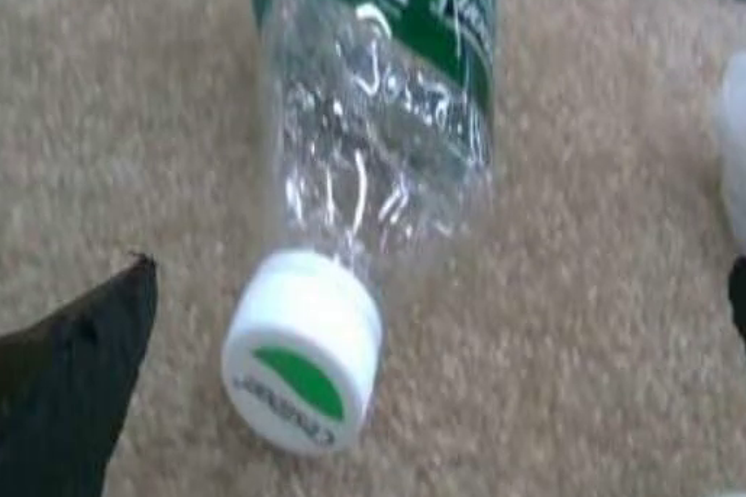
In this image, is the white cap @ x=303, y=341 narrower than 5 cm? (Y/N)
Y
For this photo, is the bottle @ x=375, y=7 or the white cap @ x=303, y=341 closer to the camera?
white cap
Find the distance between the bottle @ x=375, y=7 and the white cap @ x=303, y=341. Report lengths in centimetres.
9.5
